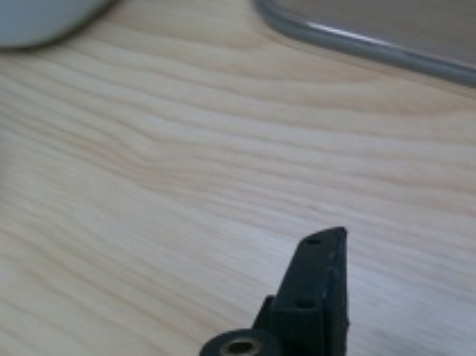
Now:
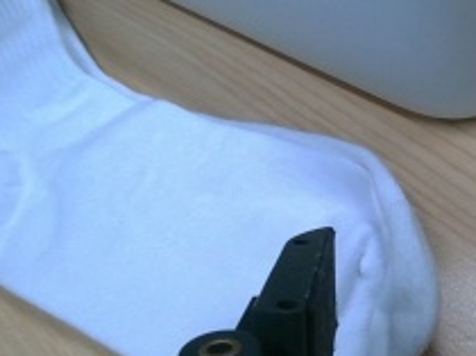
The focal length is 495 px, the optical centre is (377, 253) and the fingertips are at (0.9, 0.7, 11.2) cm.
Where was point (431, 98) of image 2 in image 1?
[2, 27]
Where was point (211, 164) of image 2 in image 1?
out of view
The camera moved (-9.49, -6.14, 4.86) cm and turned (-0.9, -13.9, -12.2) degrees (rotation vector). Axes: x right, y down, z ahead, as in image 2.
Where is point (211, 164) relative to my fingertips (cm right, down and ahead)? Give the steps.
Match in image 1: out of view, so can't triangulate
Depth ≈ 16.4 cm
Right of the camera = (x − centre x) × depth ÷ focal length = (211 − 377) × 16.4 ÷ 495 = -5.5 cm
Down from the camera = (y − centre y) × depth ÷ focal length = (164 − 253) × 16.4 ÷ 495 = -2.9 cm
From the fingertips = (right, down, depth) − fingertips = (-5.5, -2.9, 16.4) − (0.9, 0.7, 11.2) = (-6.4, -3.6, 5.2) cm
Between the fingers? no
